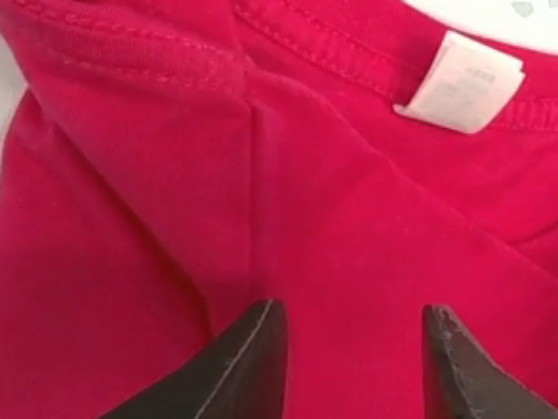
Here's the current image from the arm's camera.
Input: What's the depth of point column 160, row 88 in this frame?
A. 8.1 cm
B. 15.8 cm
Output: B
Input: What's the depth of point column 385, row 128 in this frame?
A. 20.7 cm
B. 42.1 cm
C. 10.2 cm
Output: A
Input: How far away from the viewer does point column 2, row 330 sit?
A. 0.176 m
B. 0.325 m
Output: A
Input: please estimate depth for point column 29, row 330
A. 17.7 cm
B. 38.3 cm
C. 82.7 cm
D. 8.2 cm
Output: A
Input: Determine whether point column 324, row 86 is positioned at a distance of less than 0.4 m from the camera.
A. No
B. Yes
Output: B
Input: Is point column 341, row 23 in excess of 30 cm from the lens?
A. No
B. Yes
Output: A
